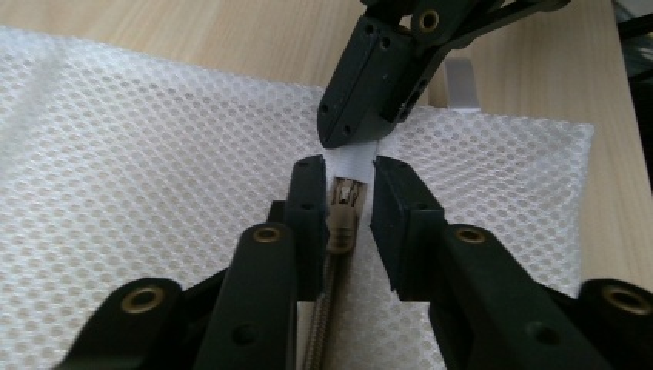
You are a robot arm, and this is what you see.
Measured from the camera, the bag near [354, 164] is 11 cm away.
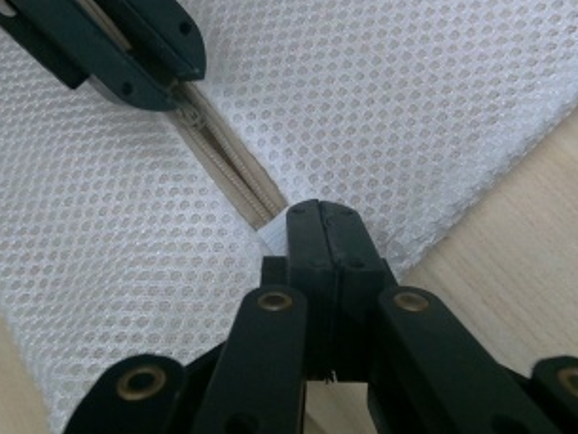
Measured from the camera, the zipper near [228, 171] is 12 cm away.
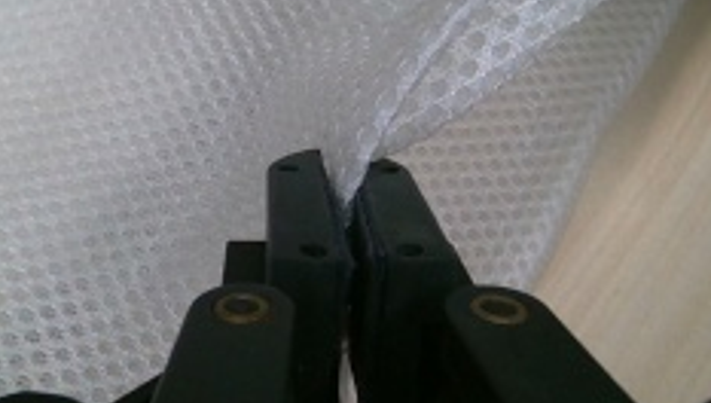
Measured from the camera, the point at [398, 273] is 8 cm away.
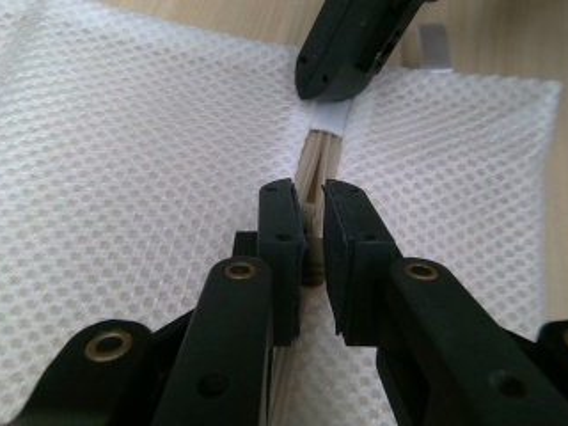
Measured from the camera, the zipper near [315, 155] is 14 cm away.
